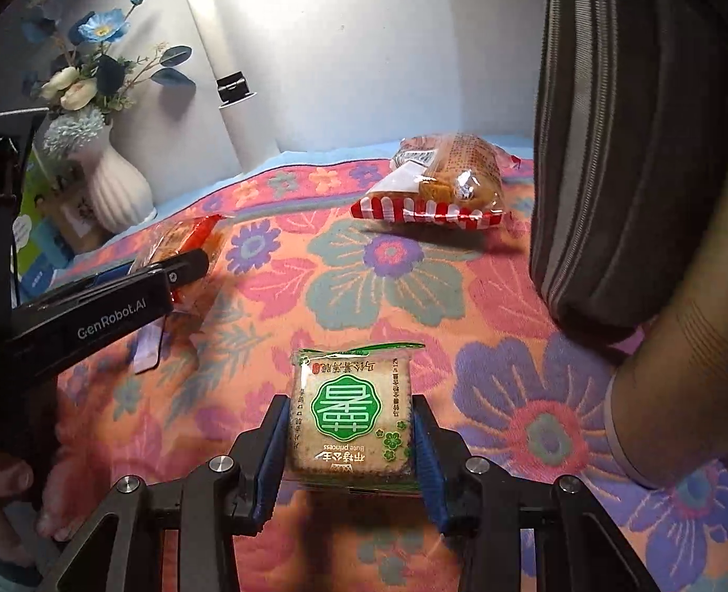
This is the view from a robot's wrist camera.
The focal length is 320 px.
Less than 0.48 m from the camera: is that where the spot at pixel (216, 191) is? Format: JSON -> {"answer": true}
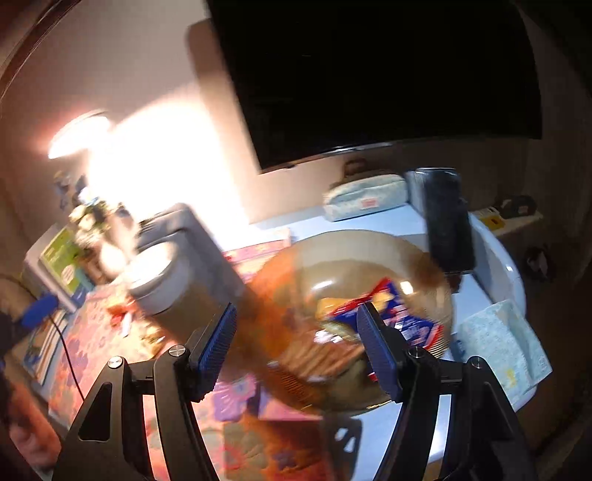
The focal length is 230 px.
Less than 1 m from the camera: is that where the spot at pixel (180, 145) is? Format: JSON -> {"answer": true}
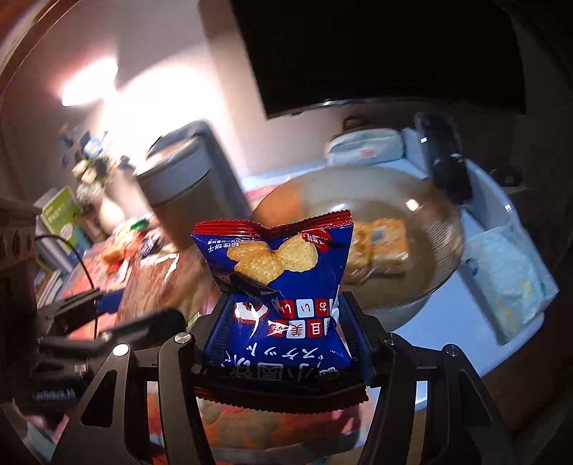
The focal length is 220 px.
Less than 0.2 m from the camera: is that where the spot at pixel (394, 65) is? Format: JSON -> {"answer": false}
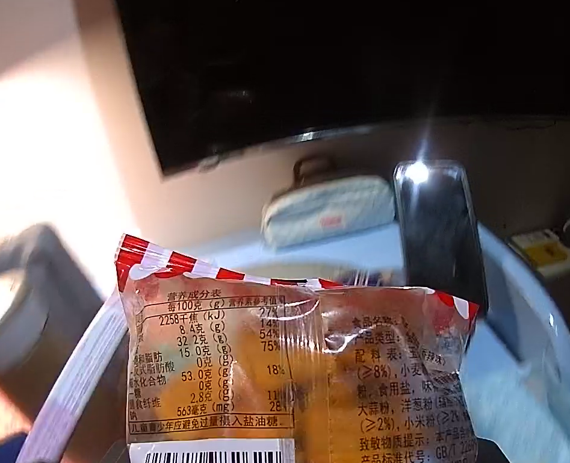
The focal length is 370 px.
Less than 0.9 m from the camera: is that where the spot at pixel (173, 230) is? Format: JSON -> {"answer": true}
